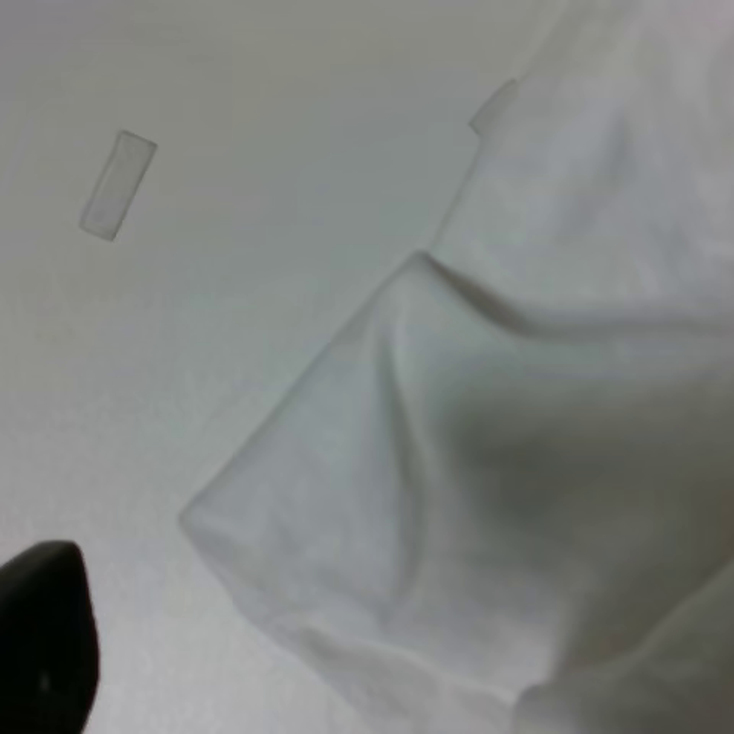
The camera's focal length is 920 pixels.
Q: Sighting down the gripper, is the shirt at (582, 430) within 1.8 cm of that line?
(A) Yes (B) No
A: (B) No
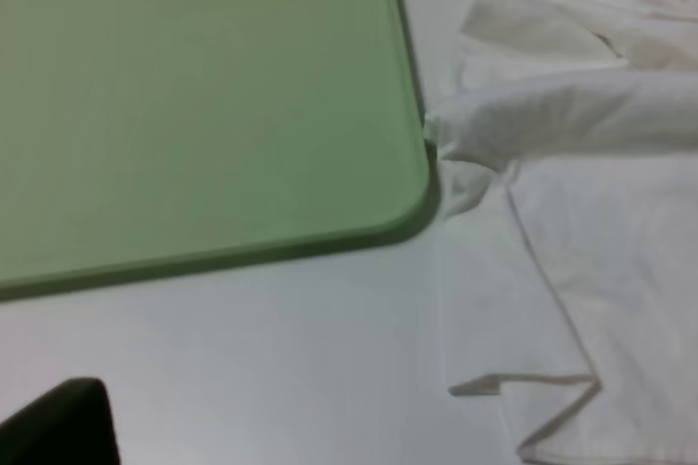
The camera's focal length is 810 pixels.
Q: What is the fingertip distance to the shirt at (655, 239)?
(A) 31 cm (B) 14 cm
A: (A) 31 cm
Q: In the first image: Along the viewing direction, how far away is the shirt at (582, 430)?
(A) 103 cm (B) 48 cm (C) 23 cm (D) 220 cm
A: (C) 23 cm
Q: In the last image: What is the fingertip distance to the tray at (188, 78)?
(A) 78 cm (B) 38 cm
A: (B) 38 cm
